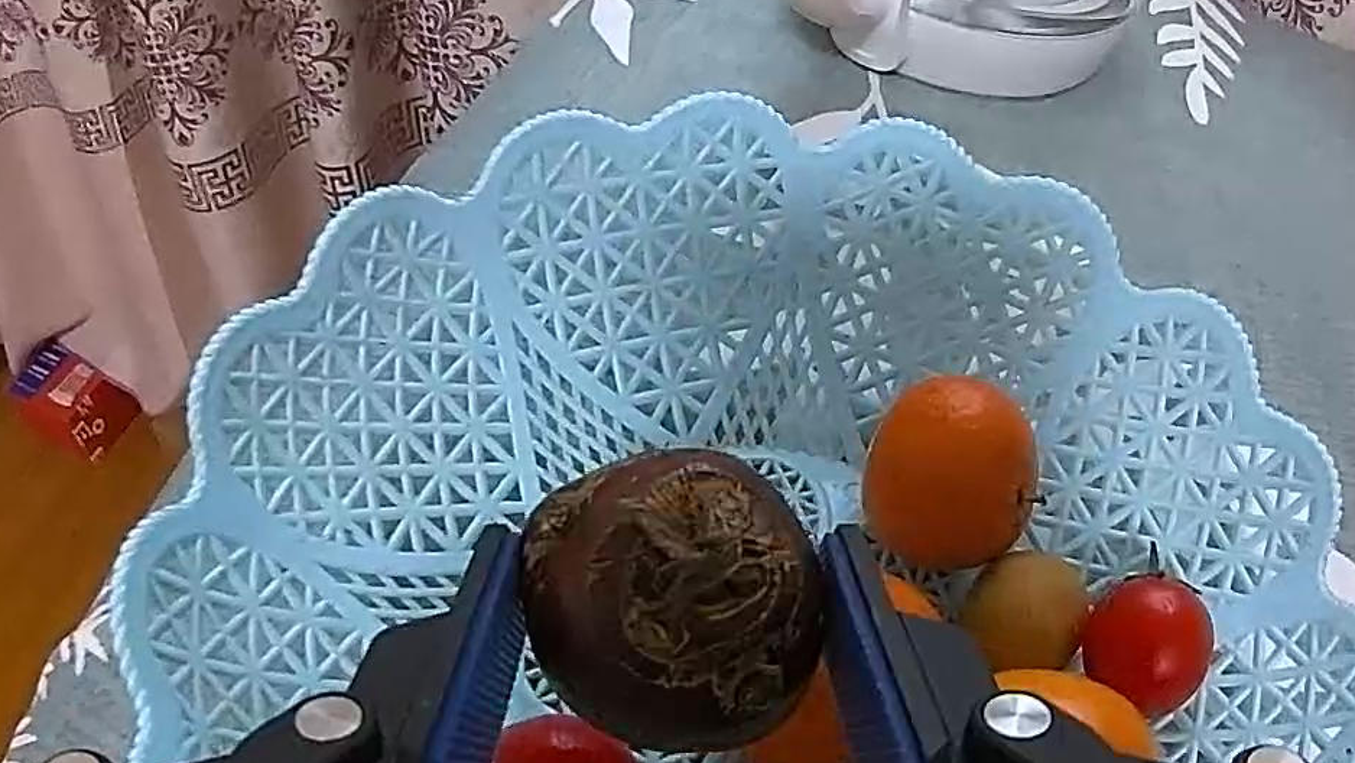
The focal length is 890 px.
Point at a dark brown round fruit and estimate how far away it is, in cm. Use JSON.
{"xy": [676, 597], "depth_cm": 10.2}
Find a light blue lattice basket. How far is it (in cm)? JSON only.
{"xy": [532, 279], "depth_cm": 18.7}
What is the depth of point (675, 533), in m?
0.107
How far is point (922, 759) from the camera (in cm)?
7.4
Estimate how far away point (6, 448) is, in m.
1.047
